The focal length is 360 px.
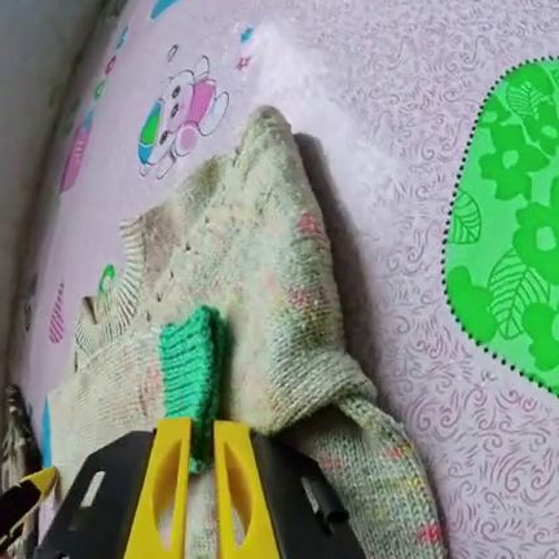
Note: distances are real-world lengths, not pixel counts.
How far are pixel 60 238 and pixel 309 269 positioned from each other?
2.162 feet

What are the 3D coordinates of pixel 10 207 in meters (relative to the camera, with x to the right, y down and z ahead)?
(-0.753, -0.276, 0.906)

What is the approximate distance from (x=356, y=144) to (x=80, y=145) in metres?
0.663

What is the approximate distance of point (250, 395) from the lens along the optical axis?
0.177 metres

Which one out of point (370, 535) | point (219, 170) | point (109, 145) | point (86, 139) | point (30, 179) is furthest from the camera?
point (30, 179)

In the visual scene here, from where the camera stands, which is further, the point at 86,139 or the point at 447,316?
the point at 86,139

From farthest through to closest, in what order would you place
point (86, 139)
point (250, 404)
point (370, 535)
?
point (86, 139), point (250, 404), point (370, 535)

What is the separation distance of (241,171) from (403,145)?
0.104 metres

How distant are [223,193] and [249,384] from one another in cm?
14.6

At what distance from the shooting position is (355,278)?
0.667 feet

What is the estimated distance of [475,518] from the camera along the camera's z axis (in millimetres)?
125

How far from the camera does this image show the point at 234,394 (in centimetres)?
19.0

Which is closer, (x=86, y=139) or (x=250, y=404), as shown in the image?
(x=250, y=404)

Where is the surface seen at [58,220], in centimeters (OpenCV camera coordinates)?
(-45.1, -15.6, 69.8)

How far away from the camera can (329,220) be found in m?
0.225

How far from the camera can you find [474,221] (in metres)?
0.167

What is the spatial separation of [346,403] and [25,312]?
0.985m

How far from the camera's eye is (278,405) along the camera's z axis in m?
0.160

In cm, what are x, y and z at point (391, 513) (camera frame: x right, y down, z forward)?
(5.7, 10.0, 14.0)

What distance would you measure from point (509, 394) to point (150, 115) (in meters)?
0.483

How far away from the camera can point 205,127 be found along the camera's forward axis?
0.350 m

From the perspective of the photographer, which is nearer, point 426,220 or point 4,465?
point 426,220

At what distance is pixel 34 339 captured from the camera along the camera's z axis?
0.713 m
